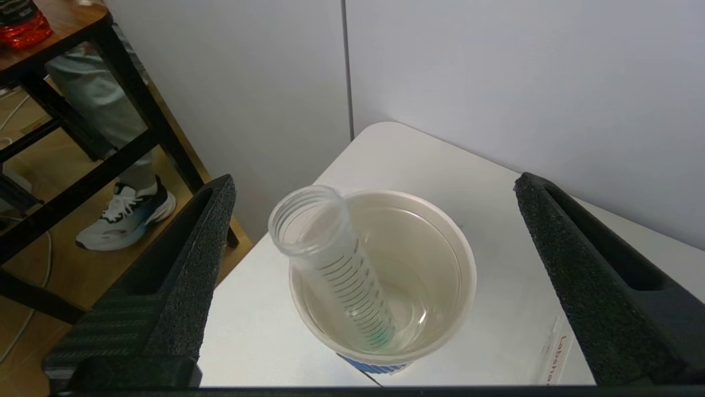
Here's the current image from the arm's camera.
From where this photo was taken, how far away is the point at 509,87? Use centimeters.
25.2 cm

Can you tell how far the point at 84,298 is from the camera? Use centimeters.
106.5 cm

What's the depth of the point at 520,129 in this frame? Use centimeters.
27.1 cm

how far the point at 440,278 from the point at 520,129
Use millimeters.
155 mm

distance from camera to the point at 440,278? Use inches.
7.1 in

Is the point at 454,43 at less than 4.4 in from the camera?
no

